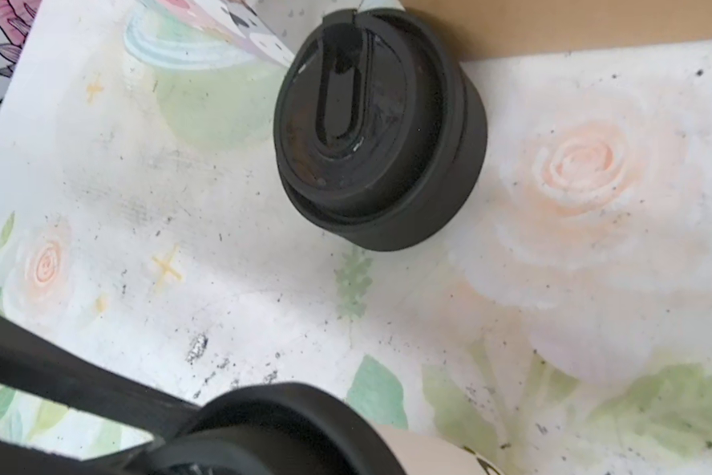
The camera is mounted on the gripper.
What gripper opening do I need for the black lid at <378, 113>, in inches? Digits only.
3.5
